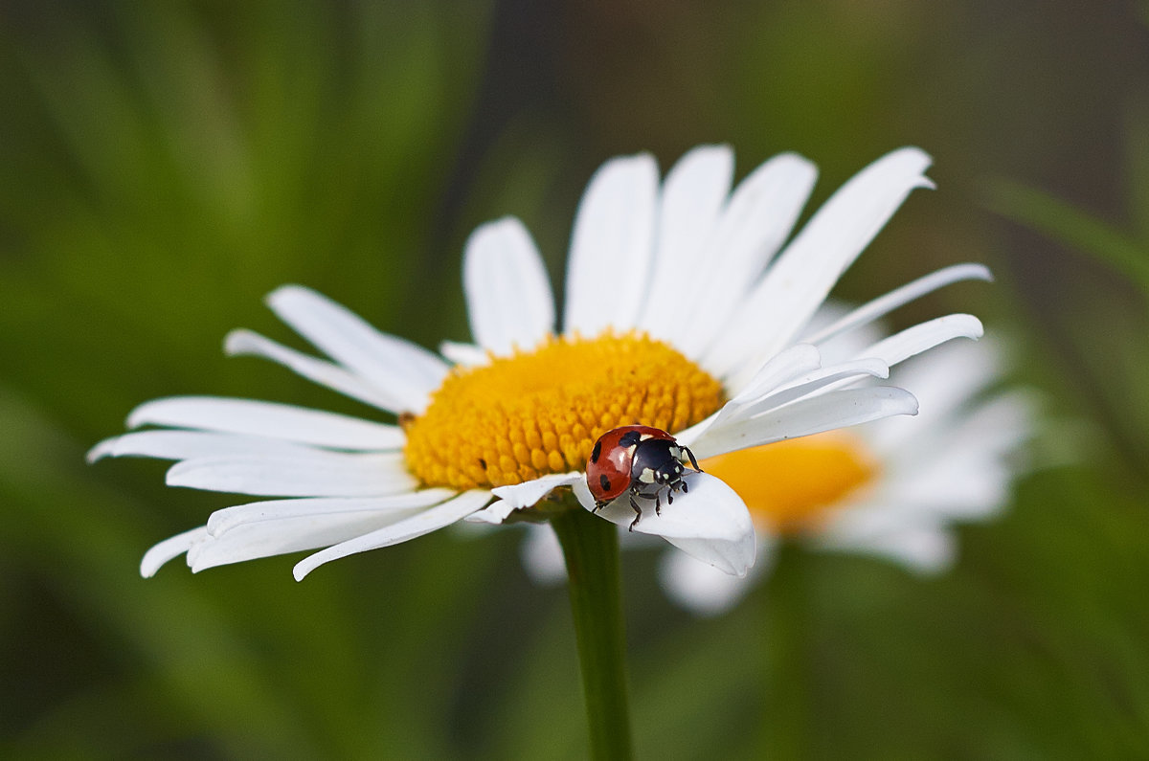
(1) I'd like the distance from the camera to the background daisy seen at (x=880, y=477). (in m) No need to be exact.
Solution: 0.16 m from the camera.
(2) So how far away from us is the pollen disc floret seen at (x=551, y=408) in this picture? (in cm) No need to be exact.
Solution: Depth: 9 cm.
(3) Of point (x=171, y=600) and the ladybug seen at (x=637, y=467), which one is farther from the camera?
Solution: The more distant is point (x=171, y=600).
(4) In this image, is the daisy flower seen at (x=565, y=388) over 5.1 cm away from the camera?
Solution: Yes
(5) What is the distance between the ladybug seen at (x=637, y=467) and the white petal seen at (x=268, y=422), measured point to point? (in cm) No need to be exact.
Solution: I get 3 cm.
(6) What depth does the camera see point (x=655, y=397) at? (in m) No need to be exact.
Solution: 0.09 m.
